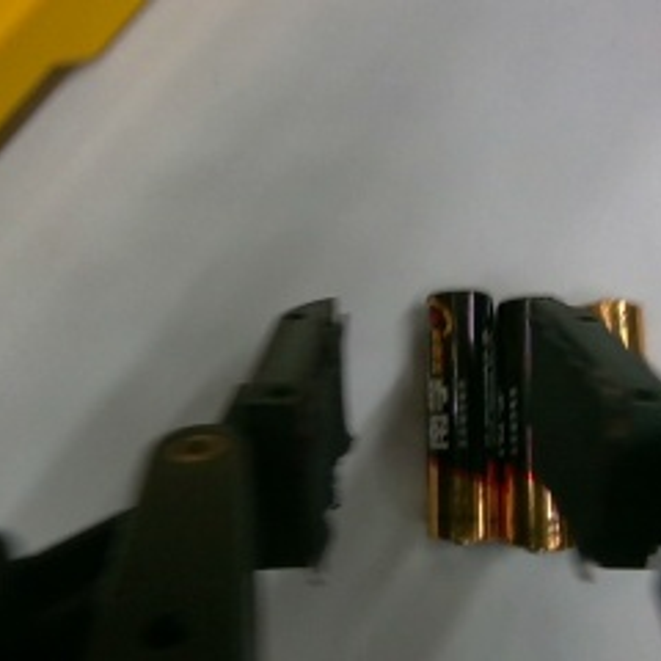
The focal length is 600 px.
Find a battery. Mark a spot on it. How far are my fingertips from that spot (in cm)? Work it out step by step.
Where the fingertips would meet: at (431, 370), depth ~ 11.4 cm
Battery: at (458, 384), depth ~ 11.4 cm
Forward = object depth - fingertip depth = 11.4 - 11.4 = 0.0 cm
Right of the fingertips ~ 0.5 cm
Down from the fingertips ~ 0.3 cm
Distance = sqrt(forward**2 + right**2 + down**2) = sqrt(0.0**2 + 0.5**2 + 0.3**2) = 0.6 cm
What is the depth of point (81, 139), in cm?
14.2
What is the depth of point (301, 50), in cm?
14.5
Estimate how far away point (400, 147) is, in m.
0.14
